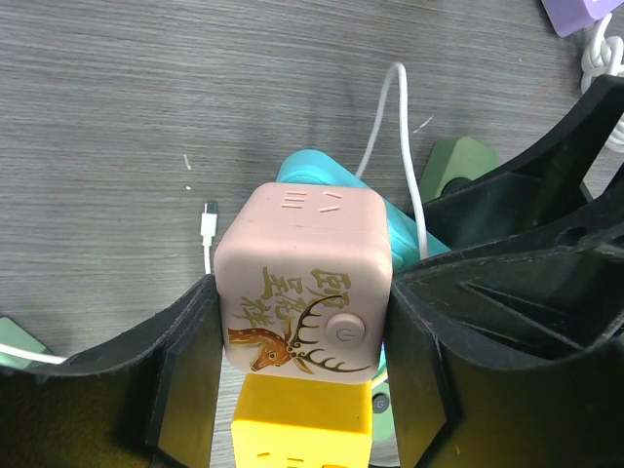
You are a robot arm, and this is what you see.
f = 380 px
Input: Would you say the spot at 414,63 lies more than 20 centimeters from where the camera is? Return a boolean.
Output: True
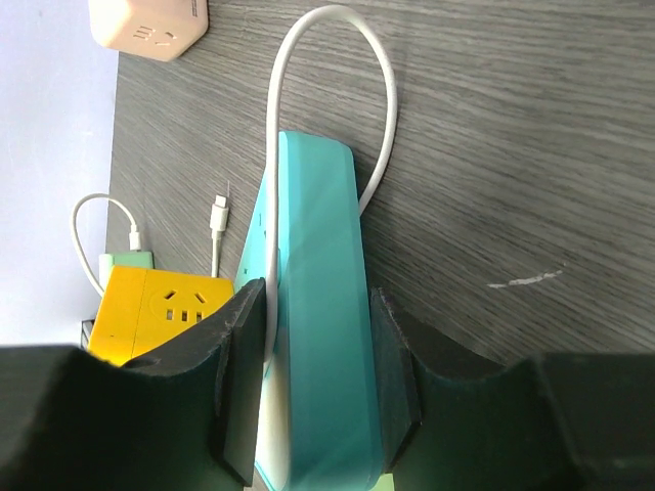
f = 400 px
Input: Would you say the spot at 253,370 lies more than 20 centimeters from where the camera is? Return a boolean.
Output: False
